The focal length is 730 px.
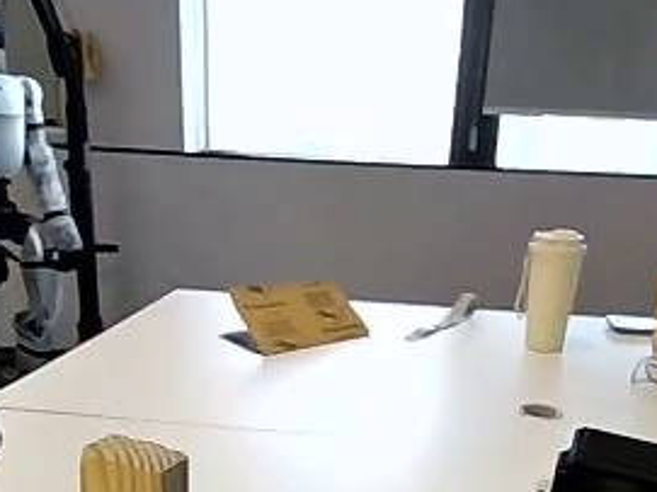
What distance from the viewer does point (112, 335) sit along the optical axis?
3.666 feet

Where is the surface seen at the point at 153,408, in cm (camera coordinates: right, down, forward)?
(-20.5, 19.1, 85.6)

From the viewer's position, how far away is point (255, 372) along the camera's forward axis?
3.246 feet

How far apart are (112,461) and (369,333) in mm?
944

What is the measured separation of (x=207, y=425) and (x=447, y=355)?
422 mm

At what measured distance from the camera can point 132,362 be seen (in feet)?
3.309

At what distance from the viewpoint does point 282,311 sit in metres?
1.127

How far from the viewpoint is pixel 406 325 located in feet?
4.042

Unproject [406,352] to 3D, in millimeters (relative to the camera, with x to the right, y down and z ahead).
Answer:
(116, 160, 1083)

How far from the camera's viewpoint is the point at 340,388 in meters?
0.935

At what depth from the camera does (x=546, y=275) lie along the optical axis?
108.7 centimetres

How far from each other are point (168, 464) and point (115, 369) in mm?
790

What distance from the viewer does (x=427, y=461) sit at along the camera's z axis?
28.83 inches

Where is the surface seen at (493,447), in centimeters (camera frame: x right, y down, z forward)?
(18.0, 21.9, 76.9)

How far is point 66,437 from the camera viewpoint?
2.539ft
